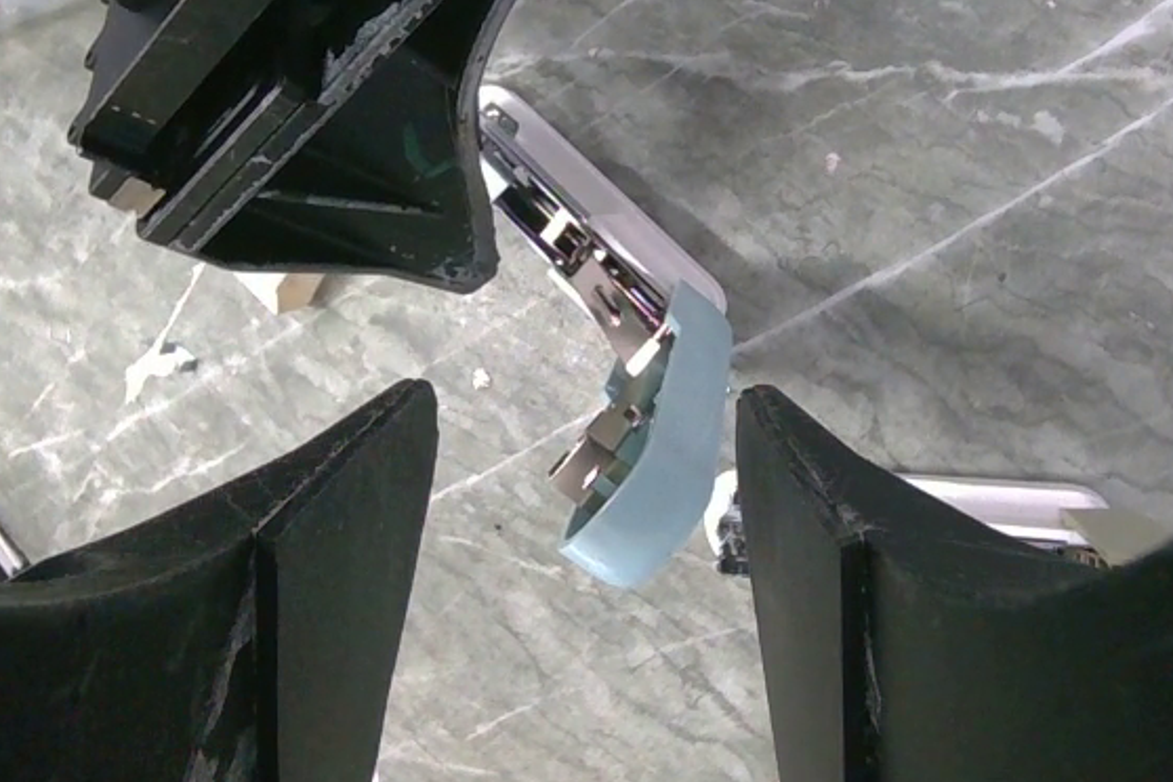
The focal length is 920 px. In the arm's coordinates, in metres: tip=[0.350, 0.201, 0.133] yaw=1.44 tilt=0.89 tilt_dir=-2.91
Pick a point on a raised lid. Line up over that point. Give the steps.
Raised lid: pixel (659, 463)
Where the gripper would land: (683, 367)
Gap right in the image ~ 0.008 m (measured in the arm's xy plane; from this camera angle, the point appears left of the landing spot)
Gap up in the image ~ -0.012 m
Image right, in the arm's axes = (cos(yaw), sin(yaw)) = (cos(1.44), sin(1.44)) = (0.130, 0.991)
Image up, in the arm's axes = (-sin(yaw), cos(yaw)) = (-0.991, 0.130)
Move = gap right * image right + gap up * image up = 0.008 * (0.130, 0.991) + (-0.012) * (-0.991, 0.130) = (0.013, 0.006) m
Target = tip + move = (0.350, 0.201) + (0.013, 0.006) = (0.363, 0.207) m
Distance to move = sqrt(0.013**2 + 0.006**2) = 0.014 m
Already lined up (within 0.02 m)? 0.014 < 0.02, so yes
